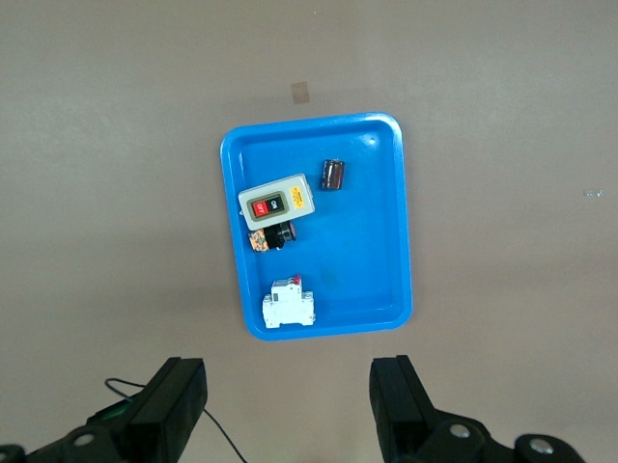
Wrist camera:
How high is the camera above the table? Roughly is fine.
58 centimeters

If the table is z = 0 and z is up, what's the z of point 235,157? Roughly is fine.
2 centimeters

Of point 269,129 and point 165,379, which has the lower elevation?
point 269,129

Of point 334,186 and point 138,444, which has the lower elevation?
point 334,186

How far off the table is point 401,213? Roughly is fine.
3 centimeters

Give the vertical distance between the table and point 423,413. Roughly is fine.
45 centimeters

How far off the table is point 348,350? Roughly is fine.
0 centimeters

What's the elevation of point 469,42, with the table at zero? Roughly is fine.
0 centimeters

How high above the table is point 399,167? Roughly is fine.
3 centimeters

